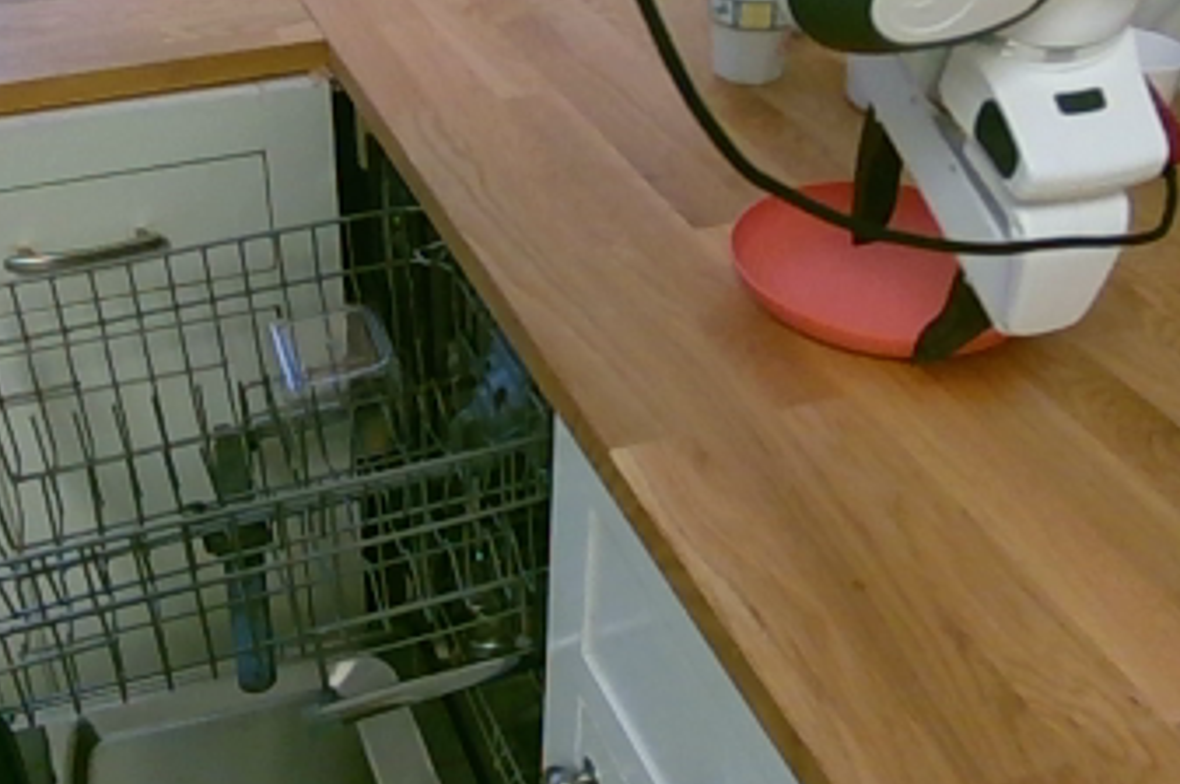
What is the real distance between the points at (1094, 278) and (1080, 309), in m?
0.020
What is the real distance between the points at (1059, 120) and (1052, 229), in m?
0.044
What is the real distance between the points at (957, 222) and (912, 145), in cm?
5.2
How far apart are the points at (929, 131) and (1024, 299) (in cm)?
10.3
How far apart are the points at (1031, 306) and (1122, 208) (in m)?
0.054
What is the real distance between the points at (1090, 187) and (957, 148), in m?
0.085
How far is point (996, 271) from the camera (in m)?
0.600
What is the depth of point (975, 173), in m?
0.610
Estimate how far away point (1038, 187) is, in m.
0.540
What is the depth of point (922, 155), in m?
0.651
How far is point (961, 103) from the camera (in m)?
0.570
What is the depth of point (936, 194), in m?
0.643
